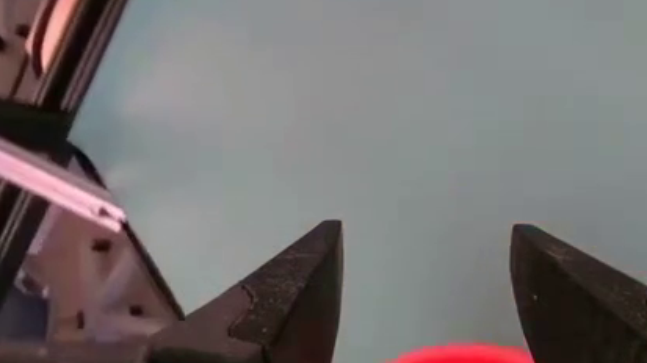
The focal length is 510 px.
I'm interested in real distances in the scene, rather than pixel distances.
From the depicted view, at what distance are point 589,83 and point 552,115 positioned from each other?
22mm

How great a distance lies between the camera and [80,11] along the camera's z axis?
1.543 feet

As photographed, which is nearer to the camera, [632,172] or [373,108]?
[632,172]

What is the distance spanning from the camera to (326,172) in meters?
0.309

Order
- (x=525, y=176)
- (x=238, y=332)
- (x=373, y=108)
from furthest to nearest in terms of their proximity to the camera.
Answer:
1. (x=373, y=108)
2. (x=525, y=176)
3. (x=238, y=332)

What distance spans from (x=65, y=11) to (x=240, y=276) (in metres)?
0.318

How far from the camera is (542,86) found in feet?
0.753

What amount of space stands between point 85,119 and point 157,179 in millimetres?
134

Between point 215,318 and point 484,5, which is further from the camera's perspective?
point 484,5

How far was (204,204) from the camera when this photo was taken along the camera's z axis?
379mm

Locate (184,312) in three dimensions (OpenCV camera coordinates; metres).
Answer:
(-0.099, 0.094, 0.383)

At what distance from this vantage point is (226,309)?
70 millimetres

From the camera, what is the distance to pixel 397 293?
0.272 metres

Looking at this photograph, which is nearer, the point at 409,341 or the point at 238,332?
the point at 238,332

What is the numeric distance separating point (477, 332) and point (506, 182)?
7.4 cm

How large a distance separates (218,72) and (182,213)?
4.29 inches

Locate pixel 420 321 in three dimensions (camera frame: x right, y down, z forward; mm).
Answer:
(51, 72, 262)

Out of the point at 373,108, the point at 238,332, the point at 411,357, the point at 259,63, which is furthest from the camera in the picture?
the point at 259,63

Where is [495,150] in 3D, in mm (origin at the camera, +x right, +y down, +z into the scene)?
(85, -15, 242)

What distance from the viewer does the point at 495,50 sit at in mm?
246

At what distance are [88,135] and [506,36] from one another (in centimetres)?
39.9

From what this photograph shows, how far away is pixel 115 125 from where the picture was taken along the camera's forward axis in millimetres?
466

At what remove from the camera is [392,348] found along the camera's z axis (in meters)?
0.271
